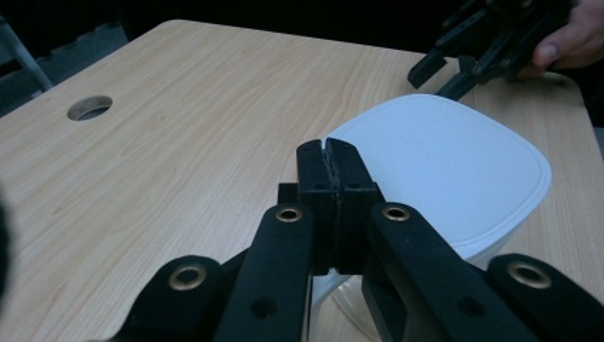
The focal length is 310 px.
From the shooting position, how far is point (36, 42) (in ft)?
5.778

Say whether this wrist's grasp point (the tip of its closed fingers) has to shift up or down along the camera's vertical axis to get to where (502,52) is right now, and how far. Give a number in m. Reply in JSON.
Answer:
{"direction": "up", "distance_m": 0.108}

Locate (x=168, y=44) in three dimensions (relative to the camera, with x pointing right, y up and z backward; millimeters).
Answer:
(-203, 192, -468)

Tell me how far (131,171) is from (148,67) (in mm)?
202

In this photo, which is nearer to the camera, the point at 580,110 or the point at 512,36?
the point at 512,36

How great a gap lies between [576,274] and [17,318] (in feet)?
1.228

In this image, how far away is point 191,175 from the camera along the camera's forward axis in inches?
11.14

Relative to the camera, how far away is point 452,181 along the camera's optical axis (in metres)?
0.114

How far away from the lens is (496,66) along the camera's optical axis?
10.76 inches

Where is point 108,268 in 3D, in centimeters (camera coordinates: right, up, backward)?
(-14.1, -7.1, -22.4)

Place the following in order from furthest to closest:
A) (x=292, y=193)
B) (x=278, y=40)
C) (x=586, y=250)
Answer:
1. (x=278, y=40)
2. (x=586, y=250)
3. (x=292, y=193)

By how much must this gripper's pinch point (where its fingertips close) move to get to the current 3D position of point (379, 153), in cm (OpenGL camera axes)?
(2.2, 0.9, -1.7)

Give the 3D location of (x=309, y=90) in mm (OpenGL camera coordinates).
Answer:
(9, 96, -366)

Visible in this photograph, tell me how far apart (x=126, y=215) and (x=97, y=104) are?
195mm

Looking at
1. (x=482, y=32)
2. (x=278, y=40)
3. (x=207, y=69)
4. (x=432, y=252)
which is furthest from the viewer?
(x=278, y=40)

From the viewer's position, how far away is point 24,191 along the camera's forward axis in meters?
0.279

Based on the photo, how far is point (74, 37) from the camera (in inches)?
75.37

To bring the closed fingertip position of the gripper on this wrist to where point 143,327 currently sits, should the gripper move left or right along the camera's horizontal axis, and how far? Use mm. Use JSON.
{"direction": "left", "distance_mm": 36}

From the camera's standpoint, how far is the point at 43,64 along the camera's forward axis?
1.806 m

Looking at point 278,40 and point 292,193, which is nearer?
point 292,193

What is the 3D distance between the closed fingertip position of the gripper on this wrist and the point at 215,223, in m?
0.162

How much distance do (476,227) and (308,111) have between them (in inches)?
10.17

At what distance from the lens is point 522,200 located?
0.102 m

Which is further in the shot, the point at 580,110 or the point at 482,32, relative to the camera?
the point at 580,110

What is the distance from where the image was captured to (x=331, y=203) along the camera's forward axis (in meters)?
0.085

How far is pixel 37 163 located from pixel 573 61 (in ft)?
1.776

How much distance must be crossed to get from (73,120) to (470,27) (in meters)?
0.442
